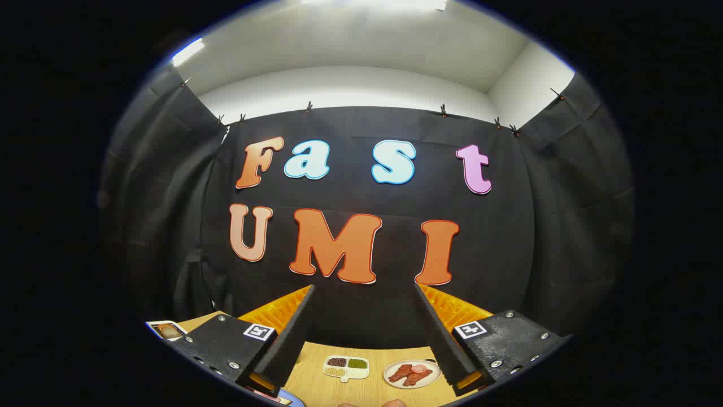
What is the depth value of pixel [428, 282]?
65.3 cm

quick q: pixel [455, 296] under 100 cm from the cam? (yes/no)
Yes

Locate any black cloth booth wall and estimate the distance from the camera (cm). Not visible? Then just say 'not visible'.
[362, 316], 63.8 cm

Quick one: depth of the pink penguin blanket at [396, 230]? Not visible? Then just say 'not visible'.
not visible

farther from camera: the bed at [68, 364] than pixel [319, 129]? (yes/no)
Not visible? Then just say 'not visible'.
not visible

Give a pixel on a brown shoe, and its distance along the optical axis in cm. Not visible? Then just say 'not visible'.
not visible

